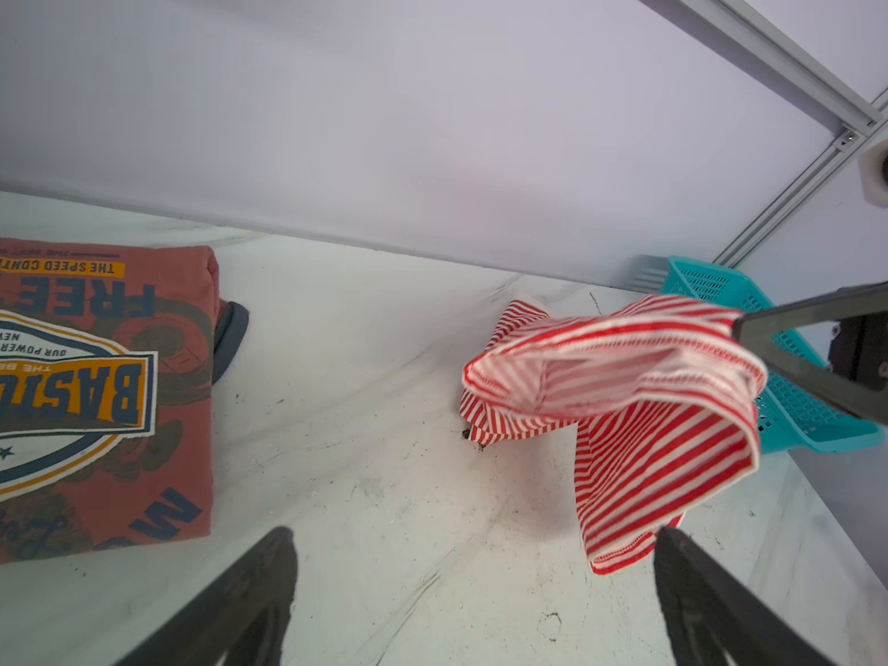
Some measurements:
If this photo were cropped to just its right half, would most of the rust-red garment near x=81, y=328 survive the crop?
no
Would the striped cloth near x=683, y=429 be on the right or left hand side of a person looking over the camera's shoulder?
right
